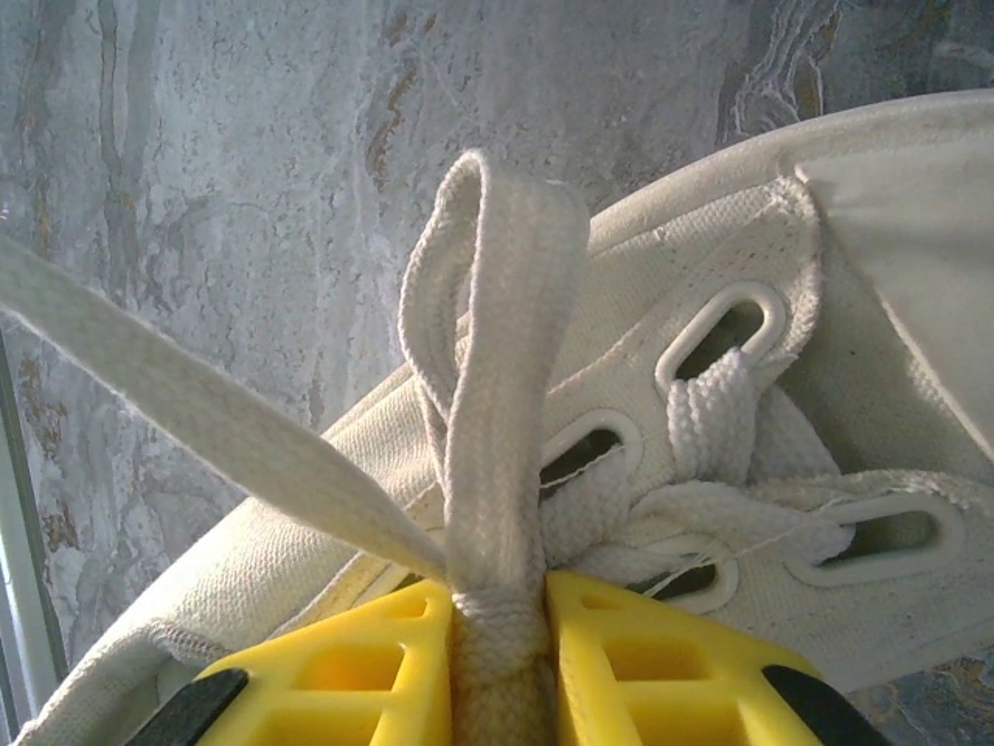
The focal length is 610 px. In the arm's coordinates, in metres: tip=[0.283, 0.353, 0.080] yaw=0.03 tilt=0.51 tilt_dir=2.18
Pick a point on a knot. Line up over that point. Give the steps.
Knot: at (502, 633)
Spot straight below the gripper: (506, 603)
Error right in the picture ≈ 0.005 m
Error up in the picture ≈ 0.003 m
Picture right, in the arm's axes = (cos(yaw), sin(yaw)) = (cos(0.03), sin(0.03)) = (1.000, 0.030)
Picture up, in the arm's axes = (-sin(yaw), cos(yaw)) = (-0.030, 1.000)
Move = error right × picture right + error up × picture up = 0.005 × (1.000, 0.030) + 0.003 × (-0.030, 1.000) = (0.005, 0.003) m
Goal = tip + move = (0.283, 0.353) + (0.005, 0.003) = (0.288, 0.356) m
Length of the move = √(0.005² + 0.003²) = 0.006 m
Already lined up (within 0.02 m)? 0.006 < 0.02, so yes
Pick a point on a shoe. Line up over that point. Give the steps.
Shoe: at (722, 411)
Spot straight below the gripper: (506, 603)
Error right in the picture ≈ 0.033 m
Error up in the picture ≈ 0.030 m
Picture right, in the arm's axes = (cos(yaw), sin(yaw)) = (cos(0.03), sin(0.03)) = (1.000, 0.030)
Picture up, in the arm's axes = (-sin(yaw), cos(yaw)) = (-0.030, 1.000)
Move = error right × picture right + error up × picture up = 0.033 × (1.000, 0.030) + 0.030 × (-0.030, 1.000) = (0.032, 0.031) m
Goal = tip + move = (0.283, 0.353) + (0.032, 0.031) = (0.315, 0.384) m
Length of the move = √(0.032² + 0.031²) = 0.045 m
Already lined up (within 0.02 m)? 0.045 ≥ 0.02, so no
